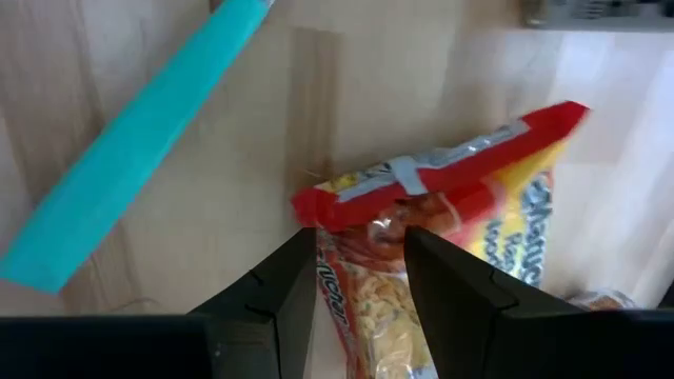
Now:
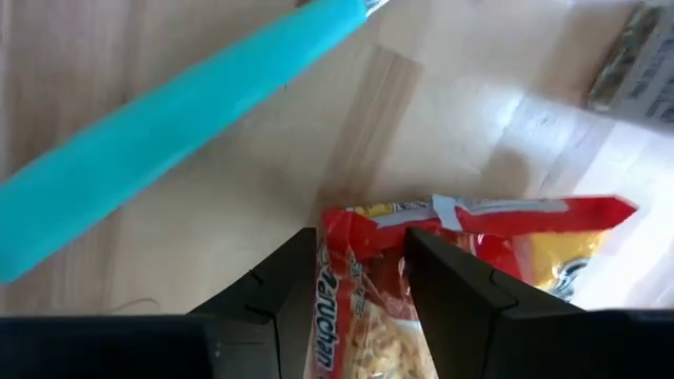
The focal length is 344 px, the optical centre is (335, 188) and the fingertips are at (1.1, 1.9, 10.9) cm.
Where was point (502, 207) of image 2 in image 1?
[463, 153]
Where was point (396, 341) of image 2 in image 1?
[389, 286]
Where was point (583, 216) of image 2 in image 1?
[542, 131]
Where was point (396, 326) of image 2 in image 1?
[384, 276]
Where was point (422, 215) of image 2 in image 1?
[387, 180]
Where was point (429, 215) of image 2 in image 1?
[393, 180]
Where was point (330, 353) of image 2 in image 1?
[342, 312]
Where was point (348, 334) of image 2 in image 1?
[348, 292]
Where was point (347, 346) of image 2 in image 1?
[351, 303]
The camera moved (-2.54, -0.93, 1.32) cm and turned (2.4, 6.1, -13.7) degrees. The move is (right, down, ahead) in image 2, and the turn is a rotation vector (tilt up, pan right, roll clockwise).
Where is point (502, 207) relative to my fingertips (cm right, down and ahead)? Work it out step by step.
In image 1: (463, 153)
Lens distortion: small
Corrected for the turn = (463, 153) rotated by (-2.4, -6.1, 13.7) degrees = (426, 194)
Shift in x = 426 - 502 = -76 px
Pixels from centre = 426 - 335 = 91 px
Depth = (focal length * move right - pixels from centre * move ahead) / shift = (344 * (-2.54) - 91 * 1.32) / (-76) = (-873.76 - 120.12) / (-76) = -993.88 / (-76) = 13.1 cm
Right of the camera = (x - centre x) * depth / focal length = (502 - 335) * 13.1 / 344 = 6.4 cm
Down from the camera = (y - centre y) * depth / focal length = (207 - 188) * 13.1 / 344 = 0.7 cm
Offset = (right, down, depth) - fingertips = (6.4, 0.7, 13.1) - (1.1, 1.9, 10.9) = (5.3, -1.2, 2.2) cm
Is that point where the fingertips would close? no
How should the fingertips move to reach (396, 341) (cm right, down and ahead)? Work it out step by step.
In image 1: (389, 286)
Lens distortion: small
Corrected for the turn = (389, 286) rotated by (-2.4, -6.1, 13.7) degrees = (326, 307)
Shift in x = 326 - 396 = -70 px
Pixels from centre = 326 - 335 = -9 px
Depth = (focal length * move right - pixels from centre * move ahead) / shift = (344 * (-2.54) - (-9) * 1.32) / (-70) = (-873.76 - (-11.88)) / (-70) = -861.88 / (-70) = 12.3 cm
Right of the camera = (x - centre x) * depth / focal length = (396 - 335) * 12.3 / 344 = 2.2 cm
Down from the camera = (y - centre y) * depth / focal length = (341 - 188) * 12.3 / 344 = 5.5 cm
Offset = (right, down, depth) - fingertips = (2.2, 5.5, 12.3) - (1.1, 1.9, 10.9) = (1.1, 3.6, 1.4) cm
Is that point where the fingertips would close? no
